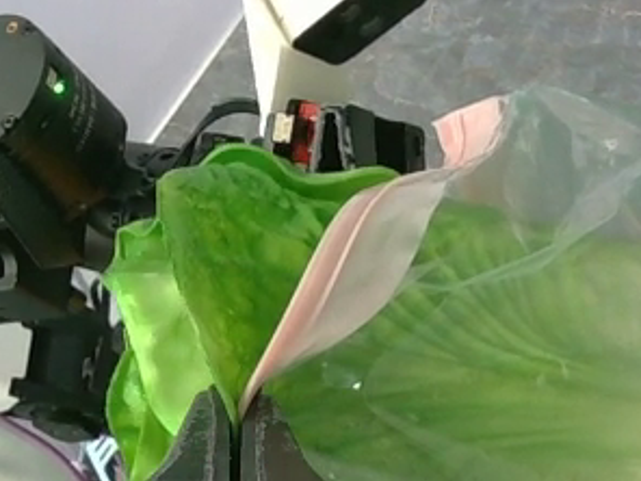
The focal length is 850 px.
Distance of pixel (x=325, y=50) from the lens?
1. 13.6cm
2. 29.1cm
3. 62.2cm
2
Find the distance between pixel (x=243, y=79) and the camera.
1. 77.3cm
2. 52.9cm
1
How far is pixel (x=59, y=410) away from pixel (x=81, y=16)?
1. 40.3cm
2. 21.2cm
1
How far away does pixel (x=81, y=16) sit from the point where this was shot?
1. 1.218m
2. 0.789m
2
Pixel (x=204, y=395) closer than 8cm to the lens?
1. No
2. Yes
1
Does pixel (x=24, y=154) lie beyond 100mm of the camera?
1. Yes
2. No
1
